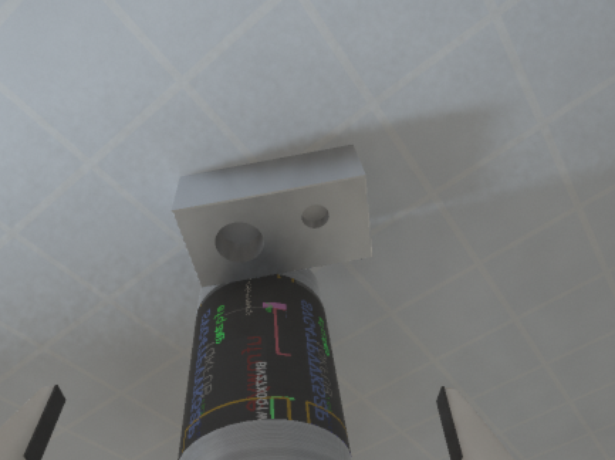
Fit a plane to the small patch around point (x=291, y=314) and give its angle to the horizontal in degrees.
90°
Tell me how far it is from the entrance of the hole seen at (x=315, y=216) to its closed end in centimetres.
0.5 centimeters
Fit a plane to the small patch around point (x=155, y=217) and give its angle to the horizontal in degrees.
0°
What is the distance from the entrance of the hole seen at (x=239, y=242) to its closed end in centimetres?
1.3 centimeters
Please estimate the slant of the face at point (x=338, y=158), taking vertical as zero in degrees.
0°
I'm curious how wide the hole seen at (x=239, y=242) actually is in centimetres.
1.7 centimeters
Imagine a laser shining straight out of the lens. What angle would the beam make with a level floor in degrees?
56°
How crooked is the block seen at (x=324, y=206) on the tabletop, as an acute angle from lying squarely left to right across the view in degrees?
9°
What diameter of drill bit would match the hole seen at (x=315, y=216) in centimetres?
1.0 centimeters
